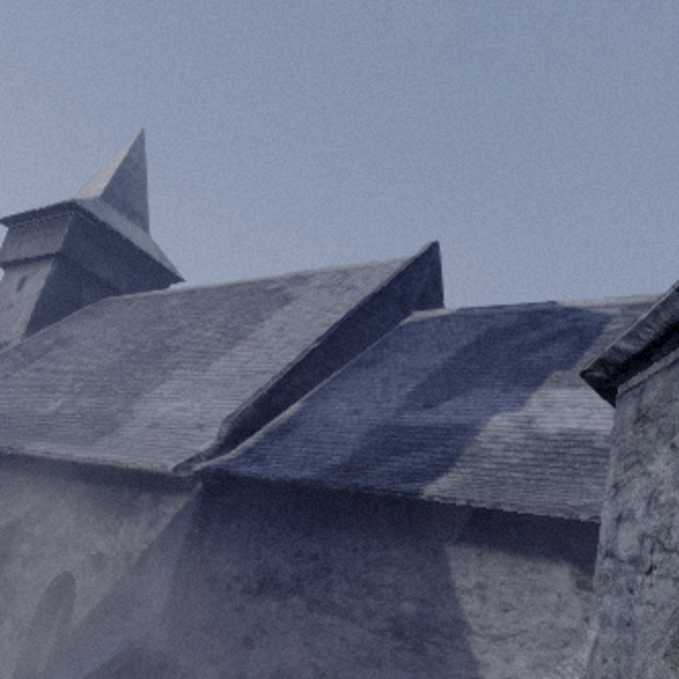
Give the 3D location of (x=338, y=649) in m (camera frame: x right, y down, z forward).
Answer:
(-0.02, 3.60, 7.12)

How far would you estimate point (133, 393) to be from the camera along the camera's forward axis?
12.9 metres

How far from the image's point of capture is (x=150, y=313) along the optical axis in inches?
721

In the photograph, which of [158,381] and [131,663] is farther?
[158,381]

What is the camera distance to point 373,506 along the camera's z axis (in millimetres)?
7745

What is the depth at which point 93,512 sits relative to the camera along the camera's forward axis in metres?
10.5

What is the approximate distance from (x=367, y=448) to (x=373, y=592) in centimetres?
198

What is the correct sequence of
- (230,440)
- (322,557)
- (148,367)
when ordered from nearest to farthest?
(322,557) < (230,440) < (148,367)

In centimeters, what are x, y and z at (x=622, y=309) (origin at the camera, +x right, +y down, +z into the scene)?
(463, -44, 1057)

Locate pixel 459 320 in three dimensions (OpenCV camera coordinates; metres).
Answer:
(2.29, -0.30, 12.48)

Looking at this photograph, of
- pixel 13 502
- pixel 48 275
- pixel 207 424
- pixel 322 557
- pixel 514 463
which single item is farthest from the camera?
pixel 48 275

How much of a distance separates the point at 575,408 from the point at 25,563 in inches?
364

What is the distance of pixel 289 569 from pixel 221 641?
4.50 ft

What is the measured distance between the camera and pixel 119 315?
63.5 feet

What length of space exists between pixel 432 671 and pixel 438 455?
255cm

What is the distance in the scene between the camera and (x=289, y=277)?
16795 millimetres

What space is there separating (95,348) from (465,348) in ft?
33.1

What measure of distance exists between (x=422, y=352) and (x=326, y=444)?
123 inches

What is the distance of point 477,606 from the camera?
20.9 ft

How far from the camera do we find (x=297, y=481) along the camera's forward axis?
789 cm

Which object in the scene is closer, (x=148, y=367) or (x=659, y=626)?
(x=659, y=626)

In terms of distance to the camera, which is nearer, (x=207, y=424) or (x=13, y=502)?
(x=207, y=424)

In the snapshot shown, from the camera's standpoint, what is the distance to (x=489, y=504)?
6148 mm
